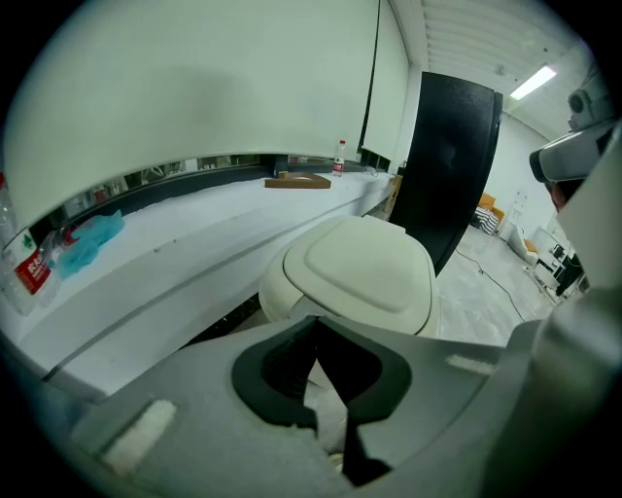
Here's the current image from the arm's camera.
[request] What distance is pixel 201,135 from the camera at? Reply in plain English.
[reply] From the lens, pixel 201,135 is about 11.0 inches away.
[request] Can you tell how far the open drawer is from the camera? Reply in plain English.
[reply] The camera can't see the open drawer from here.
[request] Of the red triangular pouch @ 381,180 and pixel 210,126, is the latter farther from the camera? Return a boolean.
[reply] There isn't a red triangular pouch in this view.
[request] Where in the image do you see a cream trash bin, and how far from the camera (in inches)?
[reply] 276,293, 5.4 inches
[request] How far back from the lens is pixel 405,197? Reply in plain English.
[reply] The range from the camera to pixel 405,197 is 26.8 inches.
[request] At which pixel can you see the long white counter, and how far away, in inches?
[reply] 194,242, 9.0 inches
